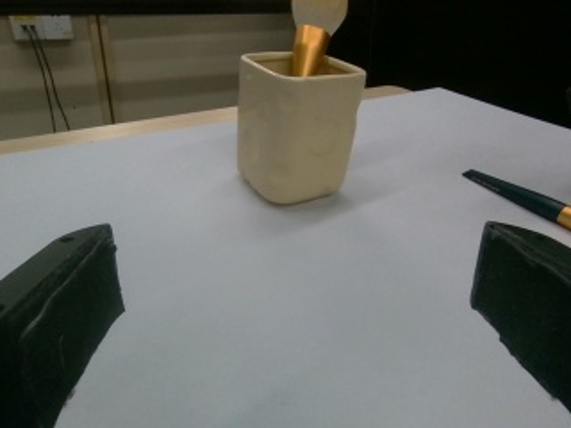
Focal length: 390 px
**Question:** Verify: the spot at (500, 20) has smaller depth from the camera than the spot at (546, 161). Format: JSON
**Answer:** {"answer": false}

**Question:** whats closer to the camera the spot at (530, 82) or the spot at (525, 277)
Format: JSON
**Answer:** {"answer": "spot at (525, 277)"}

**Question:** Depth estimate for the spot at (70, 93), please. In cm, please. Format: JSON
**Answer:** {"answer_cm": 127.8}

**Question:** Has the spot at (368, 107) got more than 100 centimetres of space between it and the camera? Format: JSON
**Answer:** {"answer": false}

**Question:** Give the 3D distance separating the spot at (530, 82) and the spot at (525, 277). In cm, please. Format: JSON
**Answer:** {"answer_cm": 107.7}

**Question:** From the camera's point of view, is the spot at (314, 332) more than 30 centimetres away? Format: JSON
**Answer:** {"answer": false}

